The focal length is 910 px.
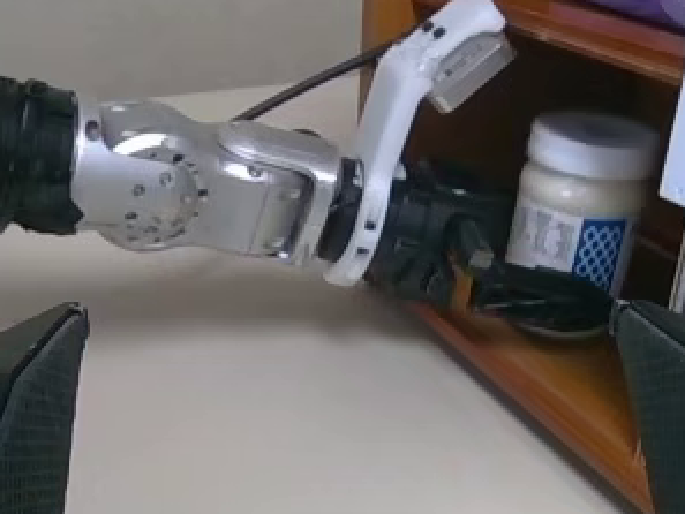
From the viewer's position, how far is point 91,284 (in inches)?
17.44

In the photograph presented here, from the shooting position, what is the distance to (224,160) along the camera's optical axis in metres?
0.349

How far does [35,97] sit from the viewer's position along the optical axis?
326 mm

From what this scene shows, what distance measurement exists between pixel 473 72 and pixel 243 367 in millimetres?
155

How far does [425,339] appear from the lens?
415 millimetres

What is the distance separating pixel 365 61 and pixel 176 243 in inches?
4.52

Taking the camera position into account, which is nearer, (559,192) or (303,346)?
(559,192)

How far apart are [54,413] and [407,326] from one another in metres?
0.339

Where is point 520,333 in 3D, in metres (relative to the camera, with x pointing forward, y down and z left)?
(0.386, 0.032, -0.074)

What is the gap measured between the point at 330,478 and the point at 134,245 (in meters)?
0.118

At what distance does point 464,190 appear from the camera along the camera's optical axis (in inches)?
14.95

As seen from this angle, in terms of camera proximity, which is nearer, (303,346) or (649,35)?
(649,35)

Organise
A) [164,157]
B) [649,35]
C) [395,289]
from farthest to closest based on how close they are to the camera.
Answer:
[395,289], [164,157], [649,35]

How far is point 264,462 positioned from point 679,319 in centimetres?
25.0

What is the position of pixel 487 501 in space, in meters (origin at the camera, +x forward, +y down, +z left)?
(0.320, 0.085, -0.050)

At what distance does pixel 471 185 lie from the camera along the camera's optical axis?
0.384m

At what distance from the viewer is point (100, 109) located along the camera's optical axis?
0.340 meters

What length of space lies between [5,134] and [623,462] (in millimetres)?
241

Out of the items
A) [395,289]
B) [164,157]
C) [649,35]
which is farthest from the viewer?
[395,289]

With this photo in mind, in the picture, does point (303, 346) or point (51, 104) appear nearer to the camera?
point (51, 104)

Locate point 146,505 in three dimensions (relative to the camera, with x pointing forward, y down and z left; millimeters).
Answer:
(312, 87, 68)

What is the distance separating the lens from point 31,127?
32.2 centimetres

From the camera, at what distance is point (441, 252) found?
0.378 metres
